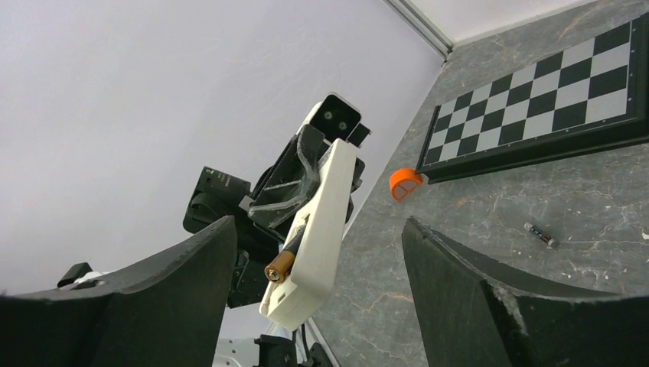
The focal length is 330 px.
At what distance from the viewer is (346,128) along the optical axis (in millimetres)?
336

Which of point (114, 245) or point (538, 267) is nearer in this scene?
point (538, 267)

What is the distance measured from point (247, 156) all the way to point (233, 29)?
26.7cm

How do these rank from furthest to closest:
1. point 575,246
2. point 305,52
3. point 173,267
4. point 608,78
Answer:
1. point 305,52
2. point 608,78
3. point 575,246
4. point 173,267

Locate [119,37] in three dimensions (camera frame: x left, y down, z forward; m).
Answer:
(0.388, -0.282, 0.627)

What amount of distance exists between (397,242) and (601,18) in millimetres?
454

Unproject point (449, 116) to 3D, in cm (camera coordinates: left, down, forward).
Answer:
(-22.9, -12.3, 59.5)

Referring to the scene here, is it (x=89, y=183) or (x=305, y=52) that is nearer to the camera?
(x=89, y=183)

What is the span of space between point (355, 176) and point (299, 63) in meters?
0.530

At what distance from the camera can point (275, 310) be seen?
146mm

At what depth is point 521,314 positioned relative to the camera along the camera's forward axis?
6.0 centimetres

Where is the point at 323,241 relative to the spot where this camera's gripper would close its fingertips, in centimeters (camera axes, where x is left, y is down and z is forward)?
(-0.2, 1.0, 1.0)

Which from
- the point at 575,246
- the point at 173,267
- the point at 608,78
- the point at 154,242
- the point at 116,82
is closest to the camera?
the point at 173,267

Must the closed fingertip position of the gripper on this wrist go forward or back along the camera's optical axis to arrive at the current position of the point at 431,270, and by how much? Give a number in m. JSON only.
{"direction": "back", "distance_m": 0.040}

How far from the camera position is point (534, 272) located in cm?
37.2

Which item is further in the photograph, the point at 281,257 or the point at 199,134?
the point at 199,134

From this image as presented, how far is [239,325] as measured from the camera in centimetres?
80.0

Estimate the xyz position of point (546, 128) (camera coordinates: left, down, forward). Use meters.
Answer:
(-0.281, -0.071, 0.412)

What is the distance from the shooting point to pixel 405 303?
0.508 metres

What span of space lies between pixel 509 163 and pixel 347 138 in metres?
0.273

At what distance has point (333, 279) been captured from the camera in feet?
0.477

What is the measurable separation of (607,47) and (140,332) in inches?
21.41

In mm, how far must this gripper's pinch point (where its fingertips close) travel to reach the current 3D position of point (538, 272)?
338

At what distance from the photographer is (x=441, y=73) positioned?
2.531ft

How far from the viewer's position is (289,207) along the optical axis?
0.726 ft

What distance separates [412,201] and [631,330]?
23.32 inches

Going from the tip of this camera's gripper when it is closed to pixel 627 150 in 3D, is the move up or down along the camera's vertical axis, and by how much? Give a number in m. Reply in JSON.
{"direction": "up", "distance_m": 0.054}
